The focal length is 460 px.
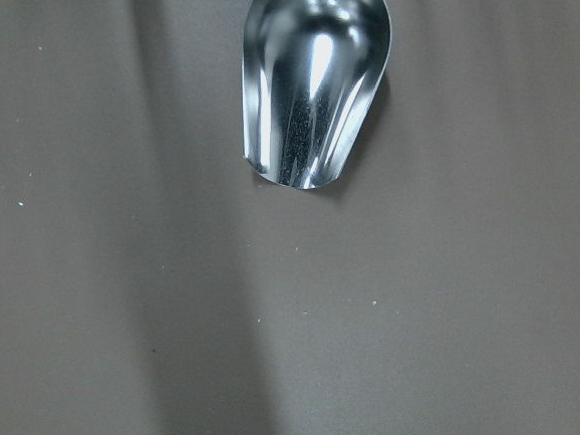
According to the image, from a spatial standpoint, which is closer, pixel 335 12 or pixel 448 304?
pixel 335 12

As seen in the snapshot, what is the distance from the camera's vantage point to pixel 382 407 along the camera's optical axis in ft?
1.130

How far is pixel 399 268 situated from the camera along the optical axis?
342 mm

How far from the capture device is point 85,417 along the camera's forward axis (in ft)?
1.158

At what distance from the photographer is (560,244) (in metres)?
0.337

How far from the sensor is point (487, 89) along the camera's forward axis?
337mm

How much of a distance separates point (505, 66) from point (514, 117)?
3.7 cm

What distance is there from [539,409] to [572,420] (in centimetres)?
2.5

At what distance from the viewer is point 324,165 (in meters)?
0.327

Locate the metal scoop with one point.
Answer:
(315,81)

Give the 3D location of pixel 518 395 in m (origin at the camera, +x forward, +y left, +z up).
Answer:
(0.341, -0.168, -0.131)

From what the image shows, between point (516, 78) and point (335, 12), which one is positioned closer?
point (335, 12)

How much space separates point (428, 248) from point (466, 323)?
0.062 meters

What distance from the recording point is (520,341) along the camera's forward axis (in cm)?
34.0

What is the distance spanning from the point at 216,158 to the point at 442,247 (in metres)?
0.179

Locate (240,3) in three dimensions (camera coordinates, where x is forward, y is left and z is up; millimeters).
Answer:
(344, 37, 158)

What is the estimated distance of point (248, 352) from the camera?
13.69 inches
